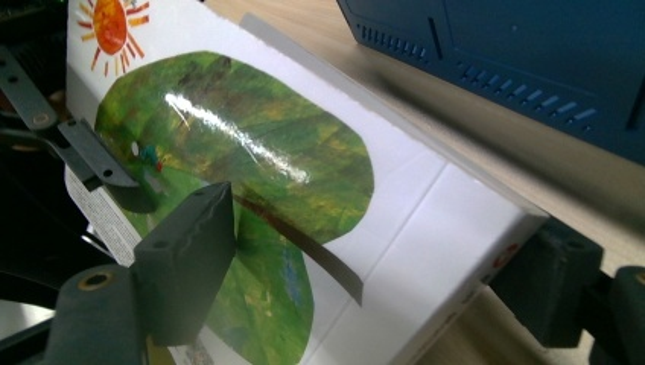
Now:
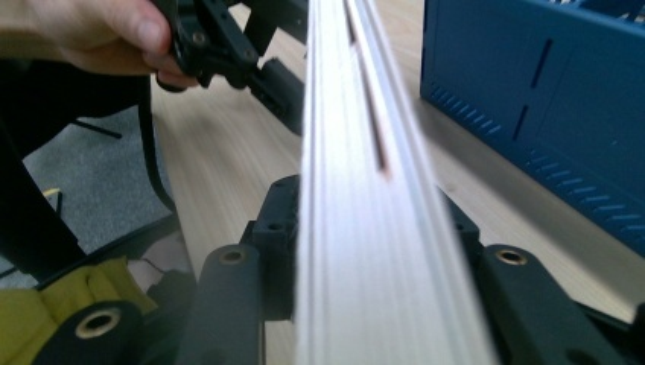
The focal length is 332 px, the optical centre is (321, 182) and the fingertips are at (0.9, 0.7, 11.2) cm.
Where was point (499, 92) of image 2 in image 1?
[405, 12]
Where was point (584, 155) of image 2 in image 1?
[500, 52]
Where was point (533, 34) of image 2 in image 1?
out of view
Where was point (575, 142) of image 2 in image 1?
[486, 40]
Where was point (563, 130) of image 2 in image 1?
[470, 31]
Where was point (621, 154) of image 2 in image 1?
[527, 39]
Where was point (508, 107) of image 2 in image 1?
[419, 25]
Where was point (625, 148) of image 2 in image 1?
[526, 31]
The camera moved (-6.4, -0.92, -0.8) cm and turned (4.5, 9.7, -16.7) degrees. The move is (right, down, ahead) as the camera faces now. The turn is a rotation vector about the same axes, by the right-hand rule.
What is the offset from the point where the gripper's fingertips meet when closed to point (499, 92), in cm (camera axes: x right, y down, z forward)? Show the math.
Match in image 1: (405, 12)
Lens distortion: small
Without the rotation = (405, 12) rotated by (-4.5, -9.7, 16.7) degrees = (384, 70)
Parallax in x = 384 - 499 = -115 px
Pixels from centre = 384 - 321 = 63 px
Depth = (focal length * move right - pixels from centre * move ahead) / parallax = (332 * (-6.4) - 63 * (-0.8)) / (-115) = (-2124.8 - (-50.4)) / (-115) = -2074.4 / (-115) = 18.0 cm
Right of the camera = (x - centre x) * depth / focal length = (499 - 321) * 18.0 / 332 = 9.7 cm
Down from the camera = (y - centre y) * depth / focal length = (92 - 182) * 18.0 / 332 = -4.9 cm
Offset = (right, down, depth) - fingertips = (9.7, -4.9, 18.0) - (0.9, 0.7, 11.2) = (8.8, -5.6, 6.8) cm
Would closing now pinch that exact spot? no
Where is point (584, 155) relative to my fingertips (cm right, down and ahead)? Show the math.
Match in image 1: (500, 52)
Lens distortion: small
Without the rotation = (500, 52) rotated by (-4.5, -9.7, 16.7) degrees = (453, 133)
Parallax in x = 453 - 584 = -131 px
Pixels from centre = 453 - 321 = 132 px
Depth = (focal length * move right - pixels from centre * move ahead) / parallax = (332 * (-6.4) - 132 * (-0.8)) / (-131) = (-2124.8 - (-105.6)) / (-131) = -2019.2 / (-131) = 15.4 cm
Right of the camera ≈ 12.4 cm
Down from the camera ≈ -1.2 cm
Offset = (right, down, depth) - fingertips = (12.4, -1.2, 15.4) - (0.9, 0.7, 11.2) = (11.5, -1.9, 4.2) cm
Would closing now pinch that exact spot? no
